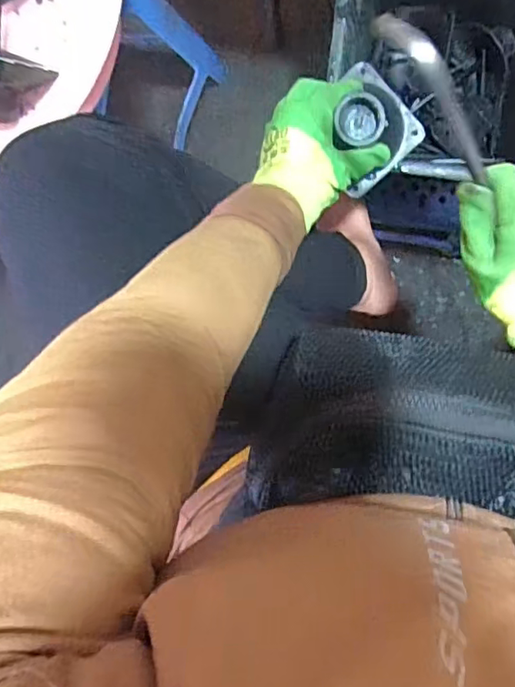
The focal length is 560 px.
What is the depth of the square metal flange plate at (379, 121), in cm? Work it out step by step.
Opposite edges: (344, 76), (409, 153)
True size ≈ 9.3 cm
Apparent size = √((409 - 344)² + (153 - 76)²) = 101 px
Distance = focal length · true size / apparent size = 560 · 9.3 / 101 = 51.6 cm
